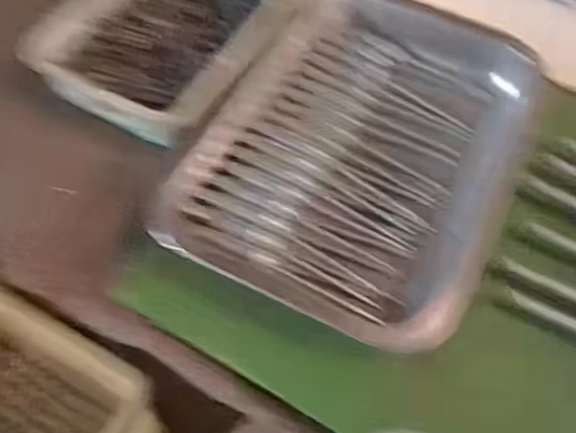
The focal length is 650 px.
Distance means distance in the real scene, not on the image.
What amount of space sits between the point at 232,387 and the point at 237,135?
0.160m

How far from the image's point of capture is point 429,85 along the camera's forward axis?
1.637 ft

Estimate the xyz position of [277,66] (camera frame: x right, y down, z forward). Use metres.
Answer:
(-0.007, -0.106, 0.464)

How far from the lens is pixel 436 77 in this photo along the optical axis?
49.7cm

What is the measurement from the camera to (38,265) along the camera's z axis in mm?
414

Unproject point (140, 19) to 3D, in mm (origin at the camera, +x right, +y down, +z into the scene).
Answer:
(-110, -148, 494)

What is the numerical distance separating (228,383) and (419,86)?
26.7cm

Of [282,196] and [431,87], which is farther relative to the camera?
[431,87]

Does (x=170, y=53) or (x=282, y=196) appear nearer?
(x=282, y=196)

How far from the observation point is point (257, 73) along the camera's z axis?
455 mm

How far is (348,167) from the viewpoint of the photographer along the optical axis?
0.443m

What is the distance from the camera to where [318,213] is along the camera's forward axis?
423 mm

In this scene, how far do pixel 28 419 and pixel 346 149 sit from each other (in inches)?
27.01

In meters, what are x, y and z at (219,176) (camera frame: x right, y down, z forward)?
(-0.044, -0.025, 0.415)

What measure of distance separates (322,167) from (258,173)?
0.147ft

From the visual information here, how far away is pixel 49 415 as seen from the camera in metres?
0.911

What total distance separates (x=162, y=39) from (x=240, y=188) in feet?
0.497

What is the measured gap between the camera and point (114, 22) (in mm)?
487

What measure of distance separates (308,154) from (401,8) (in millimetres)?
139

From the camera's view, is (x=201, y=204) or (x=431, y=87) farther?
(x=431, y=87)

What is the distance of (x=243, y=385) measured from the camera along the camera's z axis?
1.274 ft
